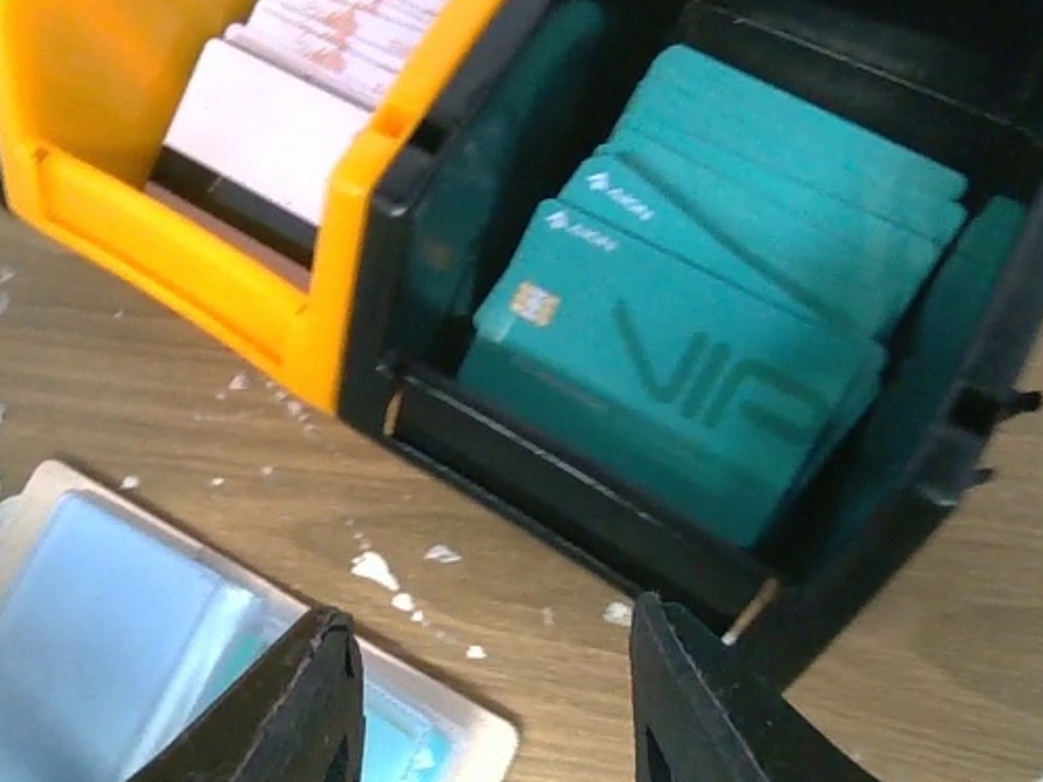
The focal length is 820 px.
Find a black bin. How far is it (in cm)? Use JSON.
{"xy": [964, 13], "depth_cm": 20.9}
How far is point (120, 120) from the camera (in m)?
0.238
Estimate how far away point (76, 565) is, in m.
0.233
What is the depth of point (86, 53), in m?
0.219
